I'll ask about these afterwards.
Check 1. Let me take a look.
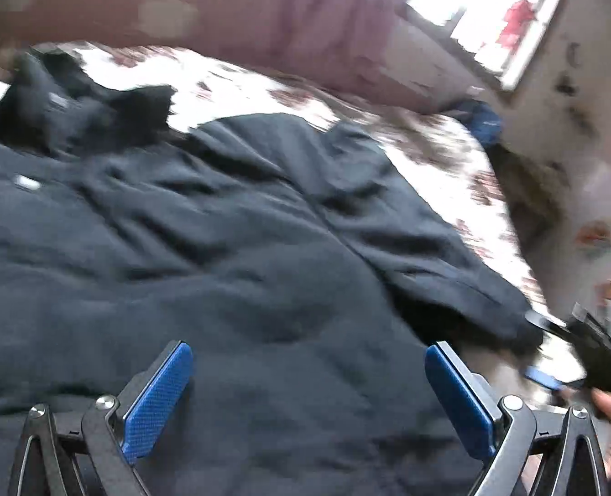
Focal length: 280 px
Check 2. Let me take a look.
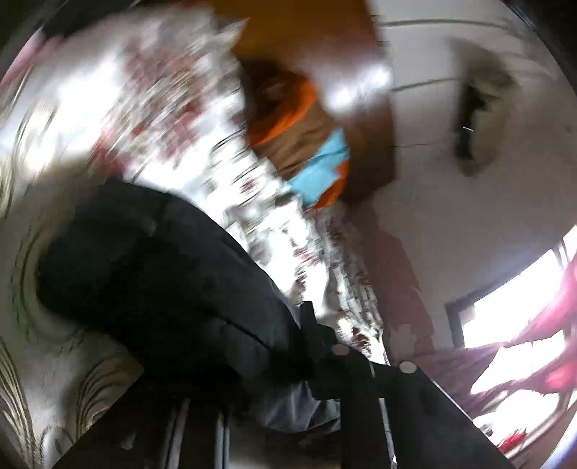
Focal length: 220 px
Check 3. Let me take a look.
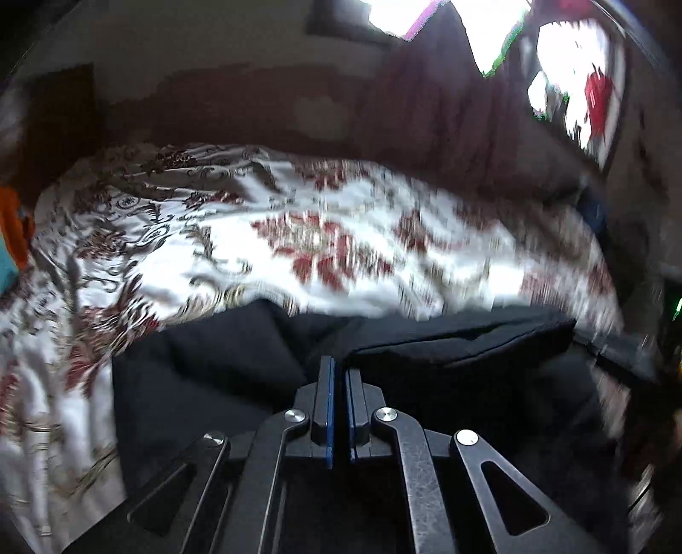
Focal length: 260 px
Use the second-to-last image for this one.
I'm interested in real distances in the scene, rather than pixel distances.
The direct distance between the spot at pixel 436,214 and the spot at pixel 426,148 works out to 42.8 centimeters.
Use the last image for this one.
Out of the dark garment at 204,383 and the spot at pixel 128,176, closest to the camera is the dark garment at 204,383.
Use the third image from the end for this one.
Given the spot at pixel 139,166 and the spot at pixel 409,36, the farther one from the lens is the spot at pixel 409,36.
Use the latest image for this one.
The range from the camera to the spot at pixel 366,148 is 81.8 centimeters.
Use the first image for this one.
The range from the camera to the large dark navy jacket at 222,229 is 17.2 centimeters.
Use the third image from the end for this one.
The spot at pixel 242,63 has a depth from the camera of 78.6 centimeters.
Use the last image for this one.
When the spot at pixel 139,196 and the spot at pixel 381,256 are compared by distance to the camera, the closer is the spot at pixel 381,256.
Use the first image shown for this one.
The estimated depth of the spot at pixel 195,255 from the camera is 15.7 centimeters.
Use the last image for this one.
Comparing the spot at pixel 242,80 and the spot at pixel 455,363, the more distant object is the spot at pixel 242,80.
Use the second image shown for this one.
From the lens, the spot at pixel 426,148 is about 105.0 centimeters away.
